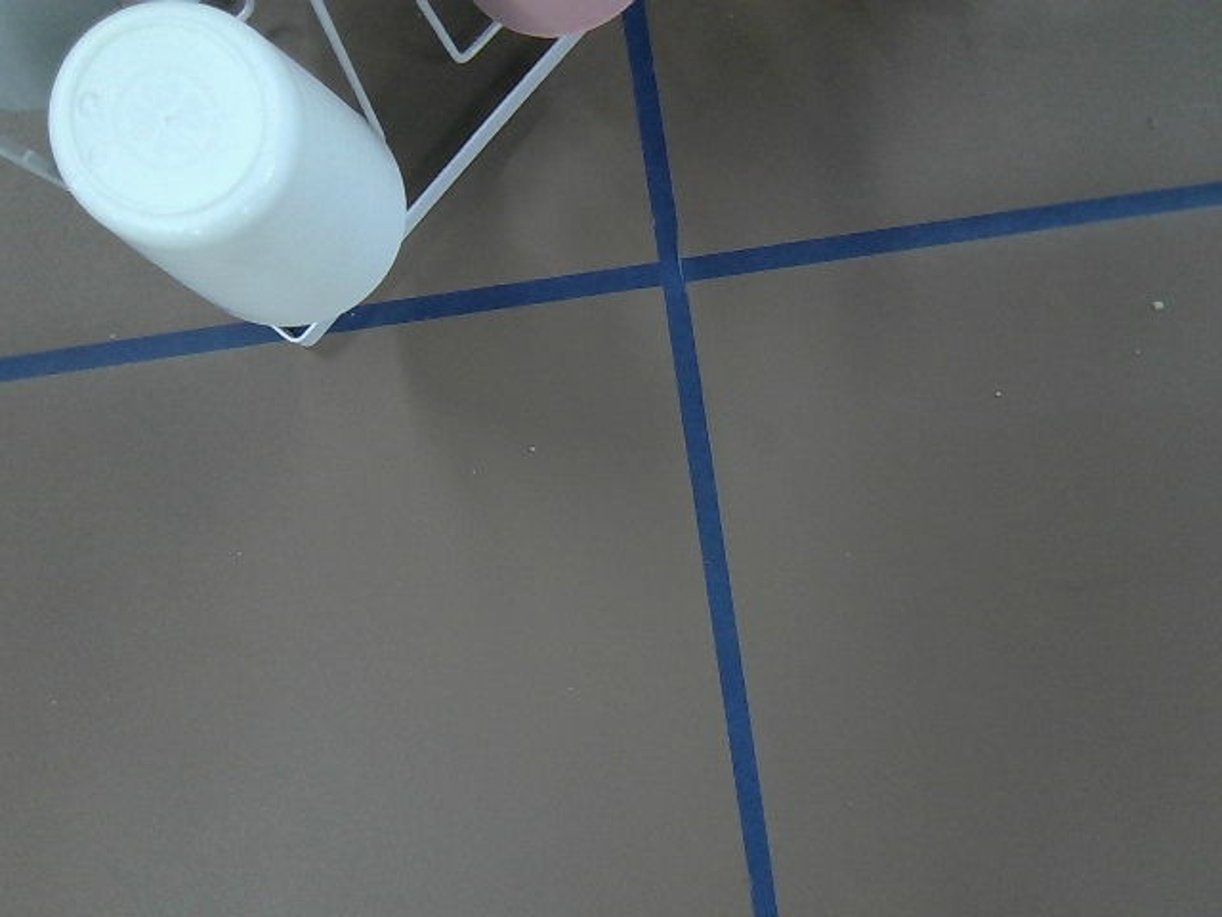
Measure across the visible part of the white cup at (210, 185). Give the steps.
Actual size ~ 5.9 cm
Opposite edges: (151, 260), (301, 70)
Apparent size = sqrt((301 - 151)**2 + (260 - 70)**2) = 242 px
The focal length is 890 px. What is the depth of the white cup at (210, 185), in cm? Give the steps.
Depth = focal length * actual size / apparent size = 890 * 5.9 / 242 = 21.7 cm
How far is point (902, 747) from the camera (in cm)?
36.2
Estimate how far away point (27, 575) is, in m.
0.36
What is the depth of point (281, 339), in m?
0.36
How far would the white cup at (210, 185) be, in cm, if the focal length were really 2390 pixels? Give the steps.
Depth = focal length * actual size / apparent size = 2390 * 5.9 / 242 = 58.3 cm
